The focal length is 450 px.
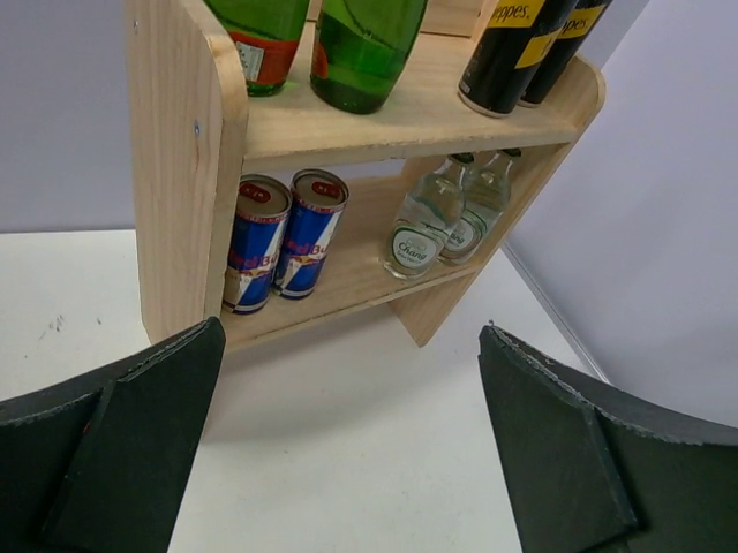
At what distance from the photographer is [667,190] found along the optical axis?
795 mm

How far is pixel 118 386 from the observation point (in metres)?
0.091

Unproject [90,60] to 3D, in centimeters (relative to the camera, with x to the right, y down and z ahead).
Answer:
(-32.8, -26.0, 52.9)

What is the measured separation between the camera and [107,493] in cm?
8.7

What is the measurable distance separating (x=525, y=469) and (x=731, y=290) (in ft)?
2.737

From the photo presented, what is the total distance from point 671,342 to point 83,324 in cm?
96.2

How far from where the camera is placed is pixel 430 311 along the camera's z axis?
71.5 centimetres

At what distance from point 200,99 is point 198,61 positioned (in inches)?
0.77

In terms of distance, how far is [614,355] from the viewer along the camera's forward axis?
3.007 feet

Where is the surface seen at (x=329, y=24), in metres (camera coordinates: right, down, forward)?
(-0.025, -0.166, 0.291)

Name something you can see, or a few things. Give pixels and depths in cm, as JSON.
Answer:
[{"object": "blue cans", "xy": [276, 240], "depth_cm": 37.5}]

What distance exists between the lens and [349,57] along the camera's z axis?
0.297 meters

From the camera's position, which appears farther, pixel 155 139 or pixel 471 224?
pixel 471 224

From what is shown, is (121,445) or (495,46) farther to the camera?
(495,46)

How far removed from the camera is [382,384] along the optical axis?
0.694 meters

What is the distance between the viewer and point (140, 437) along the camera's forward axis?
98 millimetres

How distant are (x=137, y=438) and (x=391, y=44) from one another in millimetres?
282

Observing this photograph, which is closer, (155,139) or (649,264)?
(155,139)
